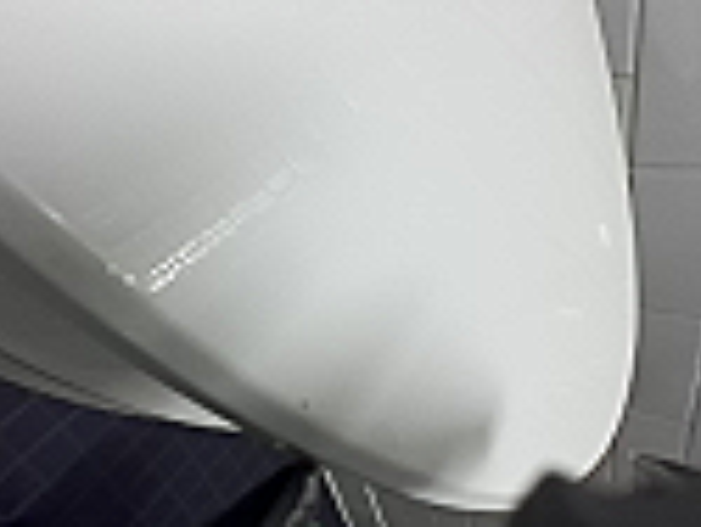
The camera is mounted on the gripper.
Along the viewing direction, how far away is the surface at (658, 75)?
around 37.7 centimetres
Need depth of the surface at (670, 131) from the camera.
around 39.4 centimetres
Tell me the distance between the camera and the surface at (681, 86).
around 37.4 centimetres
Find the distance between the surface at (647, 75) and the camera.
around 38.0 centimetres
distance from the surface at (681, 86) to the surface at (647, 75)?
around 2.6 centimetres
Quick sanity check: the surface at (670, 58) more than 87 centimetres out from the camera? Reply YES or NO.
NO
